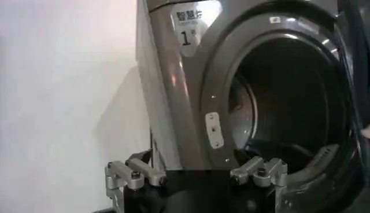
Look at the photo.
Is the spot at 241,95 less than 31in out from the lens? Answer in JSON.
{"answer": false}

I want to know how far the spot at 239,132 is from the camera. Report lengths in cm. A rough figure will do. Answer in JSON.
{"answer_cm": 101}

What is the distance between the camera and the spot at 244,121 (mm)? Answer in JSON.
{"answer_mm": 1021}

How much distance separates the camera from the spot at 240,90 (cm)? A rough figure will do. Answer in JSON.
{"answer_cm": 102}

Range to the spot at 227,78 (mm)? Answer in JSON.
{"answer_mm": 426}

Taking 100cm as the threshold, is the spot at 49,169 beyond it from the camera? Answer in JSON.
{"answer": false}

